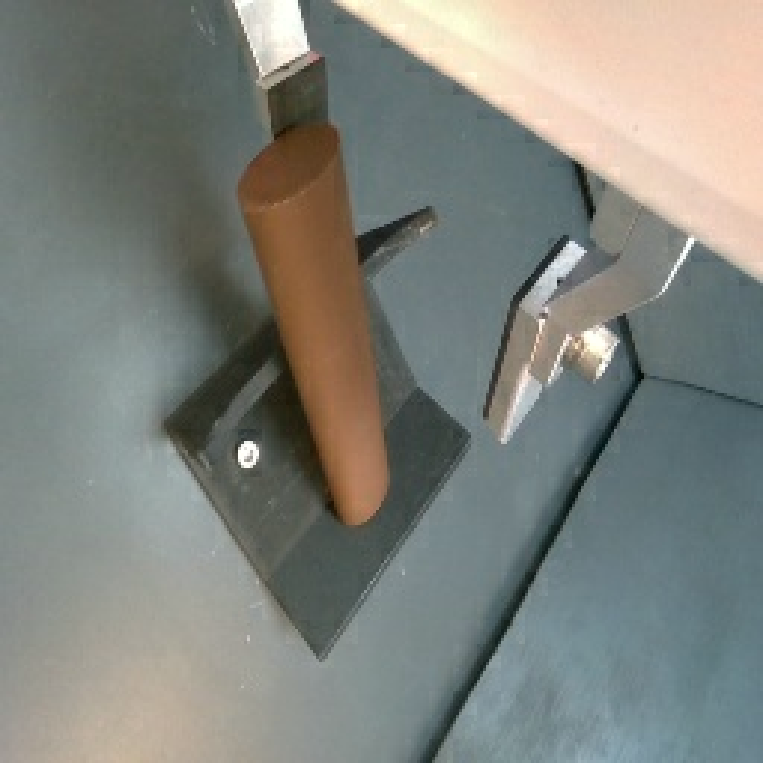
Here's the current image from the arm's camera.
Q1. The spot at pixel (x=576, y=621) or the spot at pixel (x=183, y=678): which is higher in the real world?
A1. the spot at pixel (x=576, y=621)

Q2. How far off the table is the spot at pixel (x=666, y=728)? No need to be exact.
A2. approximately 8 centimetres

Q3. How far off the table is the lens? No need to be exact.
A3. approximately 23 centimetres

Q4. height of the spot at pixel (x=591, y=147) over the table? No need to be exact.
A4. approximately 19 centimetres

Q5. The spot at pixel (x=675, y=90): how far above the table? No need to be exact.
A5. approximately 20 centimetres

